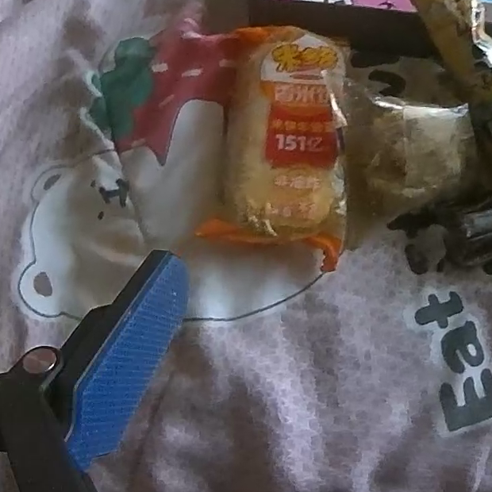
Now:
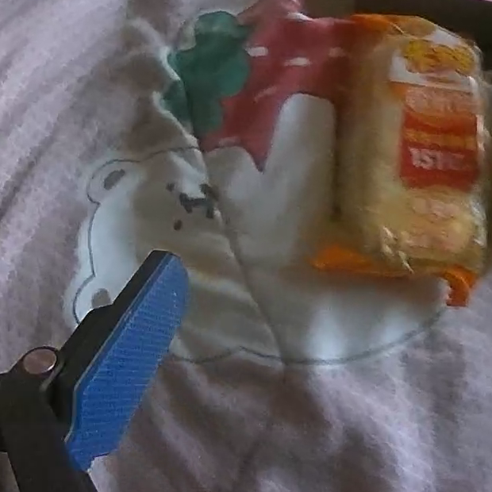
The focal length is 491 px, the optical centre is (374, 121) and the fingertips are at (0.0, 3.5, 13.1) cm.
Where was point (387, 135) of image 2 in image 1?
[257, 125]
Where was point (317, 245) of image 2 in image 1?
[202, 220]
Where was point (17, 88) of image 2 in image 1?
out of view
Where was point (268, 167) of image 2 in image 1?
[167, 161]
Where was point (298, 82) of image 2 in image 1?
[193, 90]
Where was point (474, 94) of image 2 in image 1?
[331, 86]
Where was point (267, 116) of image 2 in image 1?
[167, 119]
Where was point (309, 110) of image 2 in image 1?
[201, 112]
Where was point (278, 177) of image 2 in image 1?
[174, 168]
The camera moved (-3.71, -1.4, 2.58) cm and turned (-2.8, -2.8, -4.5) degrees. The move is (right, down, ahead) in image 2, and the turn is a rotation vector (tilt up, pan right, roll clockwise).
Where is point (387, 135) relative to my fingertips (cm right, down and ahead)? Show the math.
Same point in image 1: (257, 125)
Lens distortion: small
Corrected for the turn = (257, 125) rotated by (2.8, 2.8, 4.5) degrees = (283, 93)
Disparity in x = 283 - 387 = -104 px
Pixels from centre = 283 - 374 = -91 px
Depth = (focal length * move right - pixels from centre * move ahead) / disparity = (491 * (-3.71) - (-91) * 2.58) / (-104) = (-1821.61 - (-234.78)) / (-104) = -1586.83 / (-104) = 15.3 cm
Right of the camera = (x - centre x) * depth / focal length = (387 - 374) * 15.3 / 491 = 0.4 cm
Down from the camera = (y - centre y) * depth / focal length = (135 - 121) * 15.3 / 491 = 0.4 cm
From the fingertips = (right, down, depth) - fingertips = (0.4, 0.4, 15.3) - (0.0, 3.5, 13.1) = (0.4, -3.1, 2.2) cm
Between the fingers? no
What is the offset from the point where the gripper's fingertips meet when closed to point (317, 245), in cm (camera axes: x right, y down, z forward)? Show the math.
Same point in image 1: (202, 220)
Lens distortion: too large to triangulate
Estimated depth: about 14.4 cm
Right of the camera = (x - centre x) * depth / focal length = (317 - 374) * 14.4 / 491 = -1.7 cm
Down from the camera = (y - centre y) * depth / focal length = (245 - 121) * 14.4 / 491 = 3.6 cm
From the fingertips = (right, down, depth) - fingertips = (-1.7, 3.6, 14.4) - (0.0, 3.5, 13.1) = (-1.7, 0.1, 1.3) cm
Between the fingers? maybe
